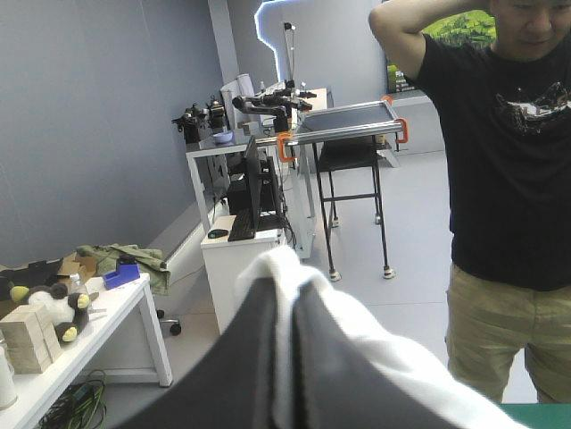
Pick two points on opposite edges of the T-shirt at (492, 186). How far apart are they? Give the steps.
Actual size ≈ 51.1 cm
Edges: (492, 52), (492, 280)
Apparent size = 280 - 52 = 228 px
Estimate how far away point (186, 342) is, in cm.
266.4
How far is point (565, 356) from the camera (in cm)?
106.7
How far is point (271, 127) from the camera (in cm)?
301.6
